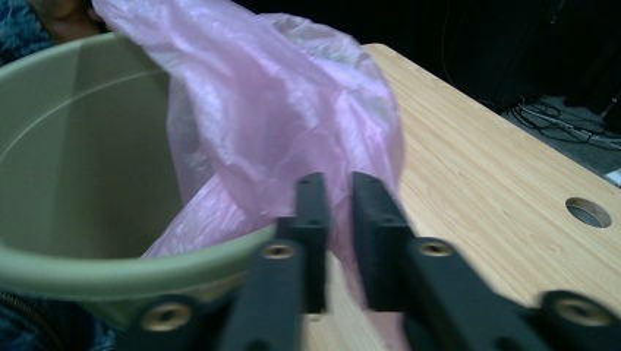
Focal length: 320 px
<question>Figure out whether the point at (375,278) or the point at (235,84) is nearer the camera.</question>
<answer>The point at (375,278)</answer>
<question>How far does the camera sit from the point at (195,65)? I need it in cm. Roughly is fine. Don't use digits.</question>
<answer>Seventeen centimetres</answer>
<question>I'd like to know the distance between the point at (235,84) and the point at (577,265). I need it in cm. Roughly is fine. Don't use digits.</question>
<answer>Forty centimetres</answer>
<question>In this picture, how far from the camera is the point at (614,187)? I need it in cm. Roughly is fine. Don't use digits.</question>
<answer>Forty-three centimetres</answer>
<question>Which of the point at (475,183) and the point at (577,265) is at the greater distance from the camera?</question>
<answer>The point at (475,183)</answer>
<question>Please tell me the depth of the point at (555,259) as seen from the camera. I need it in cm. Roughly is fine. Don't use digits.</question>
<answer>Thirty-four centimetres</answer>
<question>Estimate the real-world distance between the point at (475,183) and the point at (195,65). I need it in cm. Roughly is fine. Don't use digits.</question>
<answer>Thirty-eight centimetres</answer>
